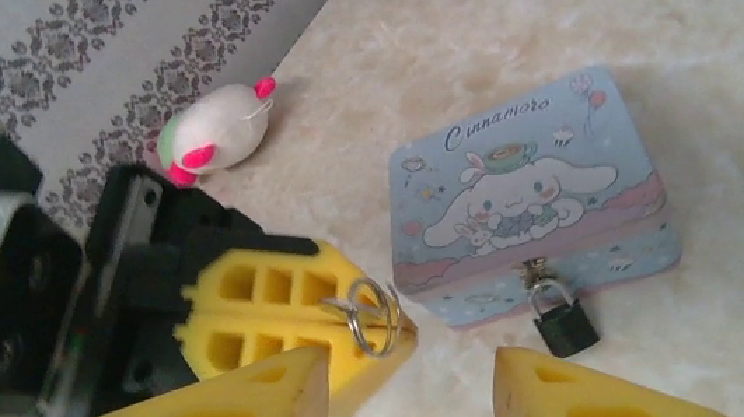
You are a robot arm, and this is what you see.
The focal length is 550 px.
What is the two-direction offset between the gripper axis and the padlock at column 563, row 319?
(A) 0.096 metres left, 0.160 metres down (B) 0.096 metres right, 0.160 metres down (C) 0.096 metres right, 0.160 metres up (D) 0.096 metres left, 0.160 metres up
(B)
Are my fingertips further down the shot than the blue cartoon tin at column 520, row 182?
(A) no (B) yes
(B)
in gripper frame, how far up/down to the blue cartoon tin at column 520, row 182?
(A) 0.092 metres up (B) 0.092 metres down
(B)
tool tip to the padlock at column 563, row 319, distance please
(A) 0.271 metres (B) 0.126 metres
(A)
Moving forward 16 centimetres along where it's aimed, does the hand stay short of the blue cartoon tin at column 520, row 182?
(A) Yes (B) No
(A)
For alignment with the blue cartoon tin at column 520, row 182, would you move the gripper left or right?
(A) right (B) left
(A)
